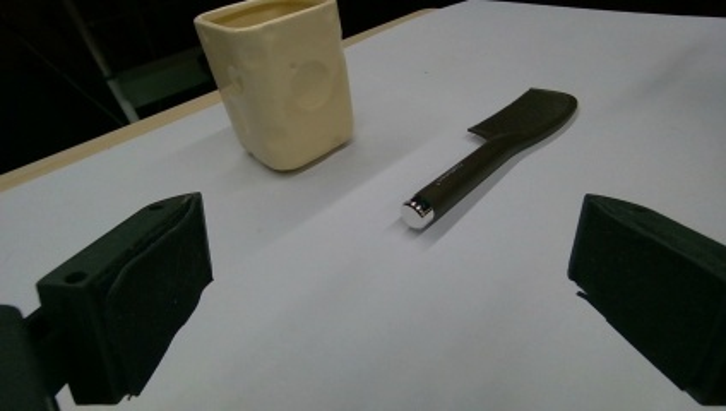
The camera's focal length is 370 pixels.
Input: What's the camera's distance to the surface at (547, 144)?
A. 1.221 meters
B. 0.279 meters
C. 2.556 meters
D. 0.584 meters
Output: B.
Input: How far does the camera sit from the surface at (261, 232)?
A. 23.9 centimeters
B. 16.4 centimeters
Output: A.
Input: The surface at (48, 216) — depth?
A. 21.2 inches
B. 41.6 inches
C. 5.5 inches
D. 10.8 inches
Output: D.
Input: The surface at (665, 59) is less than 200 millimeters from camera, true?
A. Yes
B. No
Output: B.
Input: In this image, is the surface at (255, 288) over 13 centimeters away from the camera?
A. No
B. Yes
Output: B.
